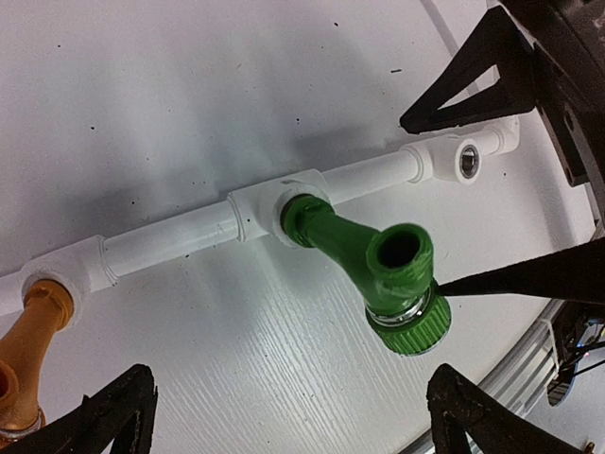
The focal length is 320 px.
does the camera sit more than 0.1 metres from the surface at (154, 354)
yes
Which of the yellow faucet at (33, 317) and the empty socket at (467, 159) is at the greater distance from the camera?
empty socket
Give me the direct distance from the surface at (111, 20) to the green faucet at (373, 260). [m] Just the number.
0.291
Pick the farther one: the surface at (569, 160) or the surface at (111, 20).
surface at (111, 20)
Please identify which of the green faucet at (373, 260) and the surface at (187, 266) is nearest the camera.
green faucet at (373, 260)
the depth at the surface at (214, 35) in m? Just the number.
0.241
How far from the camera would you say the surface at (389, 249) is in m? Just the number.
0.115
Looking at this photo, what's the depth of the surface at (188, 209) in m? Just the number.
0.218
